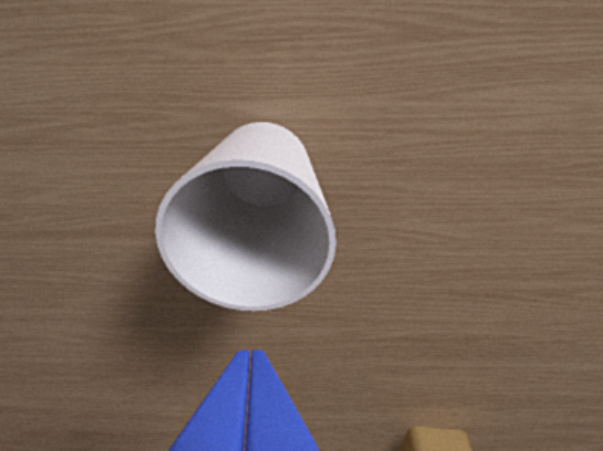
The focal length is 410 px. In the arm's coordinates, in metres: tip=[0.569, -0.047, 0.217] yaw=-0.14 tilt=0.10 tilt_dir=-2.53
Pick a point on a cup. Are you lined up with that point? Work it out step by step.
Cup: at (248, 222)
Spot straight below the gripper: (278, 172)
Offset right in the image ≈ -0.018 m
Offset up in the image ≈ -0.027 m
Image right, in the arm's axes = (cos(yaw), sin(yaw)) = (cos(-0.14), sin(-0.14)) = (0.990, -0.140)
Image up, in the arm's axes = (-sin(yaw), cos(yaw)) = (0.140, 0.990)
Move = offset right * image right + offset up * image up = -0.018 * (0.990, -0.140) + (-0.027) * (0.140, 0.990) = (-0.022, -0.024) m
New position = tip + move = (0.569, -0.047) + (-0.022, -0.024) = (0.547, -0.071) m
Distance to move = sqrt((-0.022)^2 + (-0.024)^2) = 0.033 m
Lined up (within 0.02 m)? 0.033 >= 0.02, so no
